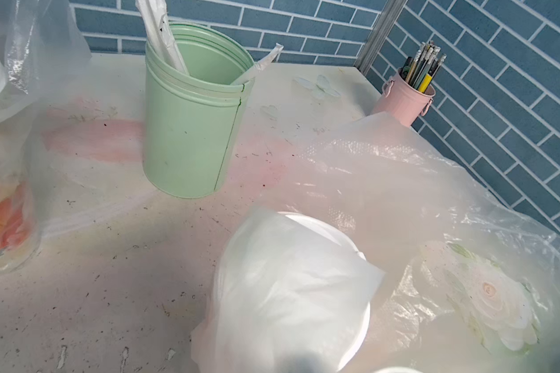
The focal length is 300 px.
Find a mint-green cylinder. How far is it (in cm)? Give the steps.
Location: (195, 106)
Edges: (145, 109), (243, 112)
Size in pixels = √((243 - 145)² + (112 - 109)²) = 98 px
Actual size ≈ 10.0 cm
Distance from the camera = focal length · actual size / size in pixels = 300 · 10.0 / 98 = 30.6 cm
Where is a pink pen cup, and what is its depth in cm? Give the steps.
Location: (403, 100)
Edges: (381, 92), (427, 109)
Size in pixels = √((427 - 381)² + (109 - 92)²) = 49 px
Actual size ≈ 10.4 cm
Distance from the camera = focal length · actual size / size in pixels = 300 · 10.4 / 49 = 63.7 cm
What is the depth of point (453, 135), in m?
0.758
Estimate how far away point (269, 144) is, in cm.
49.6
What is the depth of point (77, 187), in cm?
32.8
